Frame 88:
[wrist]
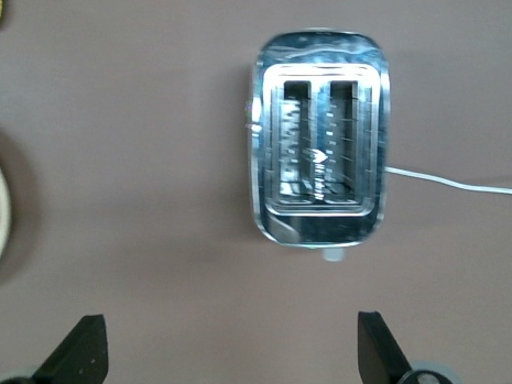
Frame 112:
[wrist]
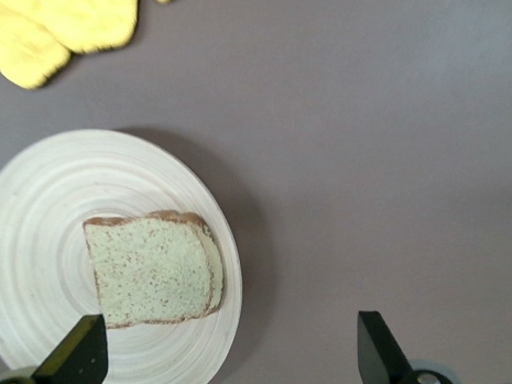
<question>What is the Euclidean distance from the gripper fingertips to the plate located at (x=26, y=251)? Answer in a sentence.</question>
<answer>The straight-line distance between the gripper tips and the plate located at (x=26, y=251) is 38.8 centimeters.</answer>
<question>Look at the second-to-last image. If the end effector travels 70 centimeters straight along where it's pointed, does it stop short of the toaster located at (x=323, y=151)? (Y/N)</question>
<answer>N</answer>
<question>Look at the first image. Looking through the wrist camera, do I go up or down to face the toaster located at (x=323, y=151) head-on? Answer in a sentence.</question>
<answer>Seen from the hand camera, aiming at the toaster located at (x=323, y=151) calls for a shift up.</answer>
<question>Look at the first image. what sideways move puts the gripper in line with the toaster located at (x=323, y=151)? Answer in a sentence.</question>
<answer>The TCP must translate sideways to align with the toaster located at (x=323, y=151), by 8.5 centimeters to the right.</answer>
